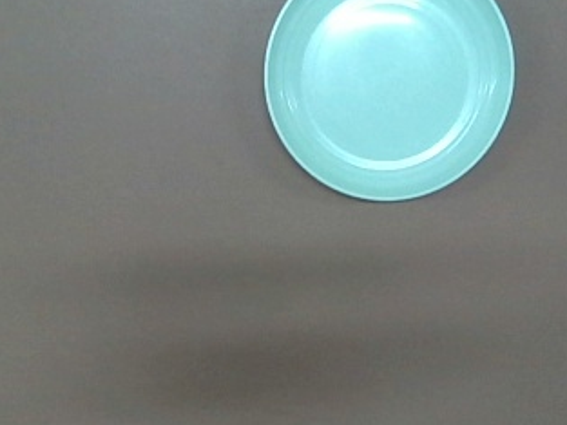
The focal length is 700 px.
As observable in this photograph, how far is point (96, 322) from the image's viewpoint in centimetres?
61.7

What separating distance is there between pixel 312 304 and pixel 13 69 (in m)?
0.32

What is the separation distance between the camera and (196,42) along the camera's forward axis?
1.883 feet

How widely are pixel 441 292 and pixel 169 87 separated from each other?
28.9 cm

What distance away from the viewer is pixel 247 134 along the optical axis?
0.59 metres

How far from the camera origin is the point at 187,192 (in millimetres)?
595

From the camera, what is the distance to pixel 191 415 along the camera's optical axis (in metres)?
0.63

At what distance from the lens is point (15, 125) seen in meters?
0.59

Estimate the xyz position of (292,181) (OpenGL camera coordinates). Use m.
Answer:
(0.008, 0.025, -0.593)

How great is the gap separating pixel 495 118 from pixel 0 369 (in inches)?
18.86

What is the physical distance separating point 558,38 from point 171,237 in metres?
0.36

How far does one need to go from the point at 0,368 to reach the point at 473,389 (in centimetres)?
42.5

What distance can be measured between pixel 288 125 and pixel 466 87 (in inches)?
5.81

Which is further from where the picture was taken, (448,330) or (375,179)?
(448,330)

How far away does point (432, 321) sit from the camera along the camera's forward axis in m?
0.61

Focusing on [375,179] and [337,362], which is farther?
[337,362]

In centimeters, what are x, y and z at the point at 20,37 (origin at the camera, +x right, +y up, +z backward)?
(-21.2, 14.2, -57.4)

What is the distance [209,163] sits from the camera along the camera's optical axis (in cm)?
59.1

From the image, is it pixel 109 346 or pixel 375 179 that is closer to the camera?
pixel 375 179

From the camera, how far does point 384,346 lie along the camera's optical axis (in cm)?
61.8

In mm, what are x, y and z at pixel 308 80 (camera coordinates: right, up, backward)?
(21, 107, -572)
